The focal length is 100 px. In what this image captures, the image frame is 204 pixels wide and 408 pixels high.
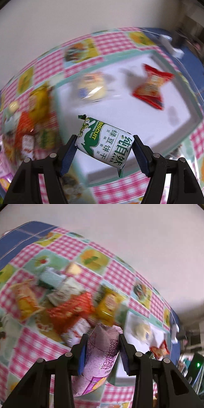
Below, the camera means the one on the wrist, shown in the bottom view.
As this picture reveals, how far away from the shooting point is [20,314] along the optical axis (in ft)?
0.493

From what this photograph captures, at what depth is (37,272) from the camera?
0.223 meters

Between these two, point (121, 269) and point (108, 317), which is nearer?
point (108, 317)

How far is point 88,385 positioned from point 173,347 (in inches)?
22.06

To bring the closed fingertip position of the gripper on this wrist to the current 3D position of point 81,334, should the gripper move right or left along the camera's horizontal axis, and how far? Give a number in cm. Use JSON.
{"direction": "left", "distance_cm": 4.6}

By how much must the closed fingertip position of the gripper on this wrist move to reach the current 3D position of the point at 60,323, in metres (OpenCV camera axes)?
(-0.091, -0.006, 0.065)

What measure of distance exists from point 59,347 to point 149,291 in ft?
1.431

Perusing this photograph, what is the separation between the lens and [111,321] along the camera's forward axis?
0.841ft

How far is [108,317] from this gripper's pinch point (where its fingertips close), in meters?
0.118

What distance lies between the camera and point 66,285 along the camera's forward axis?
0.768 ft

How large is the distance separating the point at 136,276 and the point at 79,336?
0.362 meters

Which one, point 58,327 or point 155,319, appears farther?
point 155,319

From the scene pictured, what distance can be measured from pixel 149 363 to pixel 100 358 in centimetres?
4.8

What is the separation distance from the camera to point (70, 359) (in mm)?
67

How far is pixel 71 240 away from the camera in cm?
32.2

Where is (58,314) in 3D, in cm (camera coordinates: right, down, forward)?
(-9.4, 1.7, 19.3)

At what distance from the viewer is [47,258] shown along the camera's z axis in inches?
9.94

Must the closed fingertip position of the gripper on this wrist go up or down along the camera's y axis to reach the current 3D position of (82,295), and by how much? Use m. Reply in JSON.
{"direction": "up", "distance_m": 0.069}

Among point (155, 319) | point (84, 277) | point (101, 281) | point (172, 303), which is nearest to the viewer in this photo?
point (84, 277)

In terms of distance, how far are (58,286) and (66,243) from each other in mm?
229

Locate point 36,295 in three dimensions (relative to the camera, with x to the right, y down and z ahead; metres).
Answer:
(-0.165, -0.028, 0.203)

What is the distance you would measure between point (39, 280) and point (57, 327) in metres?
0.126

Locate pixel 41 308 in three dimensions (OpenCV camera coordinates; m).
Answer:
(-0.130, 0.003, 0.180)

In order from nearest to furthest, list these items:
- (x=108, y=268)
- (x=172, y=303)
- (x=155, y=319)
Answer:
(x=108, y=268) < (x=155, y=319) < (x=172, y=303)

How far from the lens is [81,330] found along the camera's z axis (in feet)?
0.664

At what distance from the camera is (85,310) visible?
0.785 ft

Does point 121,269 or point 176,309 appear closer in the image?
point 121,269
